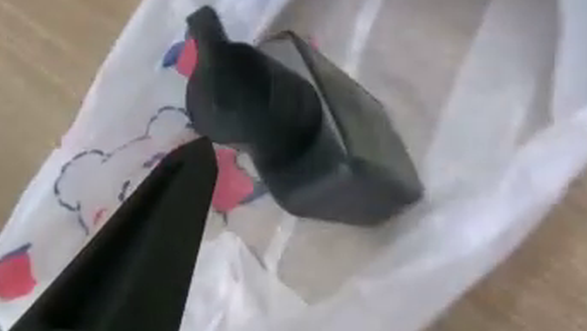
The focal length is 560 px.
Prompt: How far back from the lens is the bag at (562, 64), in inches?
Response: 8.2 in

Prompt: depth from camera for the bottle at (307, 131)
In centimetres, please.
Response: 18.8 cm

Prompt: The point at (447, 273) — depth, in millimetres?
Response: 212 mm

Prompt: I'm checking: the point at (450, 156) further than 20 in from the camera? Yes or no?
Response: No

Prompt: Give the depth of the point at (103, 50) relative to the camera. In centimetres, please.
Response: 38.4 cm

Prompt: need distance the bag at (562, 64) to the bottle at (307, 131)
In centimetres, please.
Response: 10.7 cm

